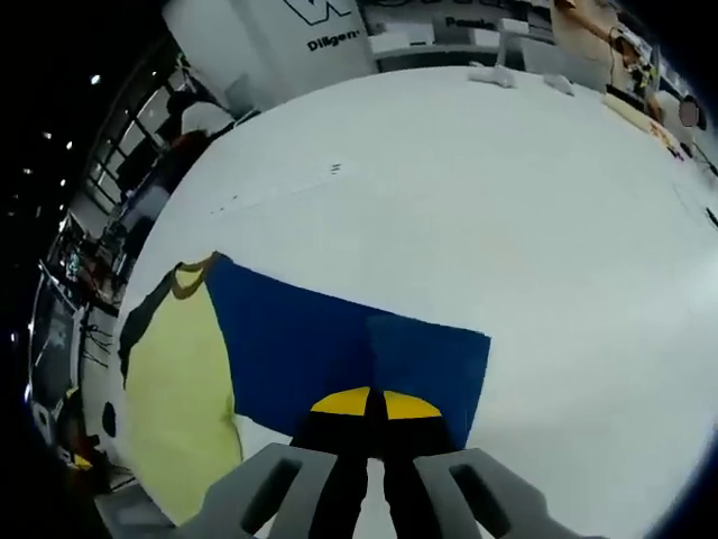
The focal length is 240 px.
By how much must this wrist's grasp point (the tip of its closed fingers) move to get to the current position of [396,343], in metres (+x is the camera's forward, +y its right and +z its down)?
(0.003, 0.002, -0.020)

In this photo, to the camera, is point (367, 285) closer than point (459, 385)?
No

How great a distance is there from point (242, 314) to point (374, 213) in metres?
0.180

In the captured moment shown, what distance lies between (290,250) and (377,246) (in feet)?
0.335

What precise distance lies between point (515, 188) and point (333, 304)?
0.234m

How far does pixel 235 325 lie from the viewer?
0.735 ft

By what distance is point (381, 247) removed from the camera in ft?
0.735

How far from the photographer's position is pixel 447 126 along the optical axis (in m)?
0.304

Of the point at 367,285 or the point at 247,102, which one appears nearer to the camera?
the point at 367,285

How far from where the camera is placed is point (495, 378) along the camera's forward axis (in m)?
0.147

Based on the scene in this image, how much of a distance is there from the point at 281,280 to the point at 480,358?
0.203m

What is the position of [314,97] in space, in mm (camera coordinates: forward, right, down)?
(569, -184, -588)

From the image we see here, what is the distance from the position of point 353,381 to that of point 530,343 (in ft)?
0.464

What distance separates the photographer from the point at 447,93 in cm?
37.6

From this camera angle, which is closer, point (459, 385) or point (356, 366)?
point (459, 385)

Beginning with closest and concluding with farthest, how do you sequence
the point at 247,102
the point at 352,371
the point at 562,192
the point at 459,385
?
the point at 459,385
the point at 352,371
the point at 562,192
the point at 247,102

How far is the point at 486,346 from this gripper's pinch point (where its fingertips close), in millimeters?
78

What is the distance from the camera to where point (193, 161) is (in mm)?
1447

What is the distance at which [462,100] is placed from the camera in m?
0.347

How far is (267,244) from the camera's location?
272mm

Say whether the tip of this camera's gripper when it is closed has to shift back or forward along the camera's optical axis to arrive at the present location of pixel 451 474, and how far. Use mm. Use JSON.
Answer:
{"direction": "back", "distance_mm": 79}

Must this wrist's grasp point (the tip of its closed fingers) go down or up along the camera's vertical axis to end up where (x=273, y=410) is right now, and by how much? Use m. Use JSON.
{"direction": "down", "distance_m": 0.058}

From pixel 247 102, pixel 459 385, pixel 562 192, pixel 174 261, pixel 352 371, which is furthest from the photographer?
pixel 247 102

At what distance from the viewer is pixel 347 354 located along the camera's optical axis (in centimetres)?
18.3

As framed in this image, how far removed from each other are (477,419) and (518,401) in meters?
0.034

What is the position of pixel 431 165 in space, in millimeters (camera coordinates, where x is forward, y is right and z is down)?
(264, 73, -144)

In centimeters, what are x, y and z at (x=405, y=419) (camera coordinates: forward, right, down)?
(7.9, 1.3, 5.3)
